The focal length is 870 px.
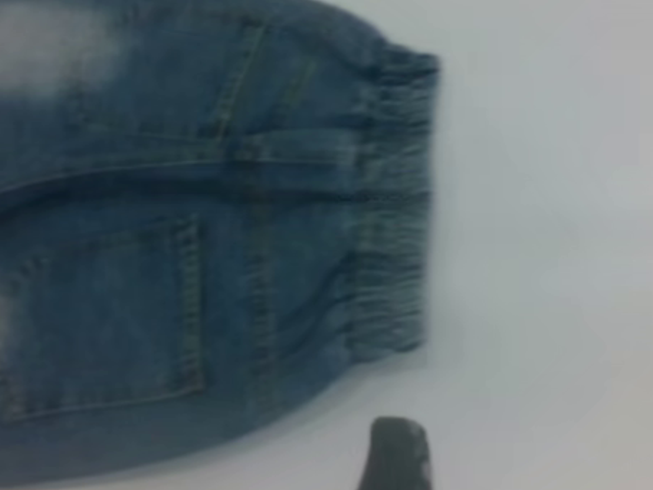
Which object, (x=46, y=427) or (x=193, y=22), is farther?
(x=193, y=22)

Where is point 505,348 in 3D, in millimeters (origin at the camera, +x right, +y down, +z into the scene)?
(96, 56, 472)

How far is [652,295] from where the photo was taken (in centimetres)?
47.7

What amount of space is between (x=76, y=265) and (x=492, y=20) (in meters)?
0.320

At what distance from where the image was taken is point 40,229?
546 millimetres

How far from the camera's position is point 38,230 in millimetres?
546

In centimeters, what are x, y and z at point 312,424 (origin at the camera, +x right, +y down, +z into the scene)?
(-0.7, 9.6, 46.5)

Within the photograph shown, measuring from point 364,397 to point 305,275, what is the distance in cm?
7.6

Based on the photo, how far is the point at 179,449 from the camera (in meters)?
0.460

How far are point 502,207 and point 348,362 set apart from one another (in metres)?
0.136

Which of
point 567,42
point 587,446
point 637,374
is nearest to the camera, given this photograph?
point 587,446

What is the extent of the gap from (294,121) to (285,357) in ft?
0.544

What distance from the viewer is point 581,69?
56.7cm

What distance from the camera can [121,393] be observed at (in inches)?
18.84

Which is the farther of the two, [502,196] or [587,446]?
[502,196]

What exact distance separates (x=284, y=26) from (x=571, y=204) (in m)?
0.228

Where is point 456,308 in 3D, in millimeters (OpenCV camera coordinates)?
(73, 35, 489)

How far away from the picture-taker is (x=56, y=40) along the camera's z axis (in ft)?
1.990

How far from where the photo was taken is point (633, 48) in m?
0.572

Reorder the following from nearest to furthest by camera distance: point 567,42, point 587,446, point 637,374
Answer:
point 587,446 → point 637,374 → point 567,42

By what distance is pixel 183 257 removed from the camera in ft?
1.704

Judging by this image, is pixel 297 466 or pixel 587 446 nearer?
pixel 587 446

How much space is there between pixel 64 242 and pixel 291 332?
6.44 inches
